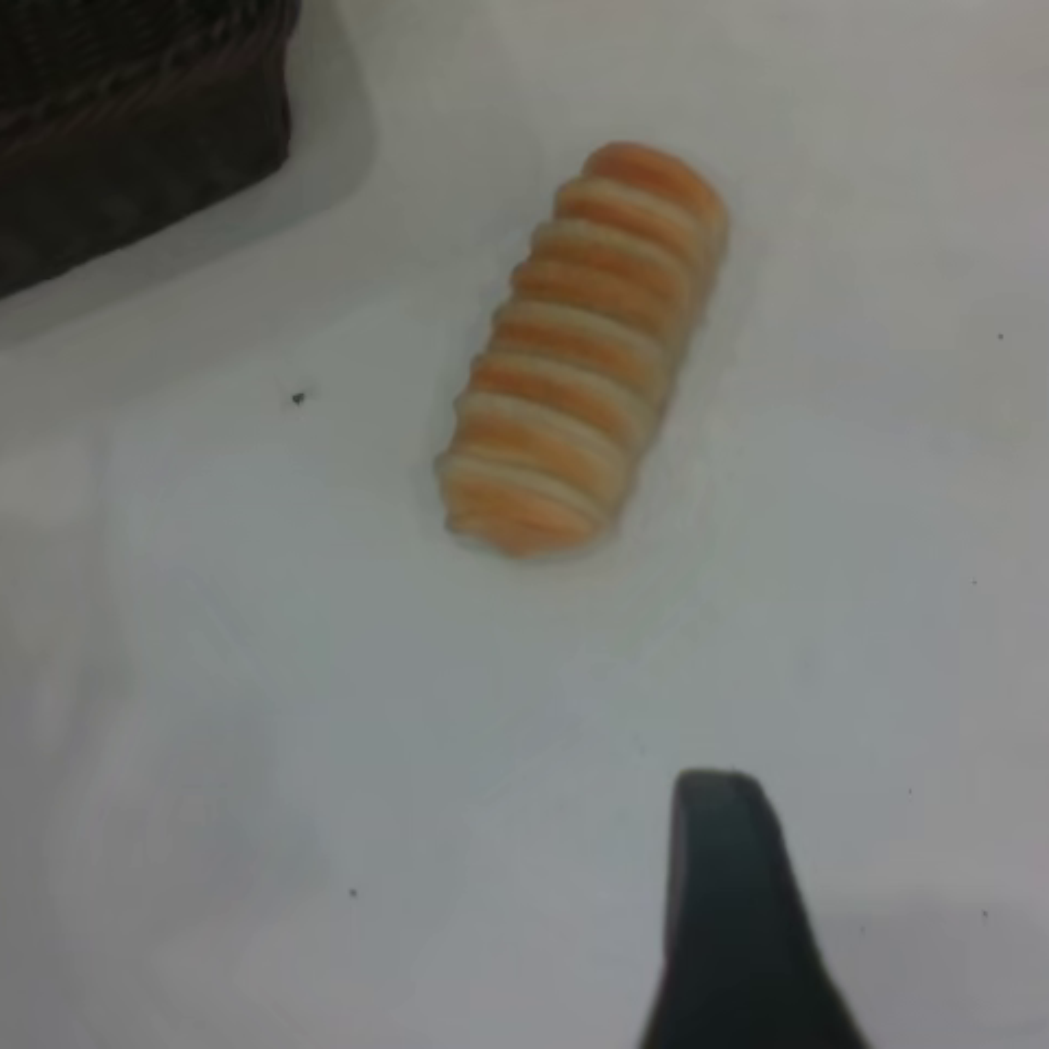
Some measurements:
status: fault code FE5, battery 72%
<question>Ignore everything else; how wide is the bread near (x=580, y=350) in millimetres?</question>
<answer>65</answer>
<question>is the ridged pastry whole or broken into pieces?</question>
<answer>it looks whole.</answer>
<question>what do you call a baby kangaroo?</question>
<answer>a joey</answer>
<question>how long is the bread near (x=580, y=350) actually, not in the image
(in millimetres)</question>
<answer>144</answer>
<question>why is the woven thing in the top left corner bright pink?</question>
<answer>it's not pink, it's dark brown or black.</answer>
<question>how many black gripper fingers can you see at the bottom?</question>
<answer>there's just one gripper finger in view.</answer>
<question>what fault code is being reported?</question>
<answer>the fault code is FE5.</answer>
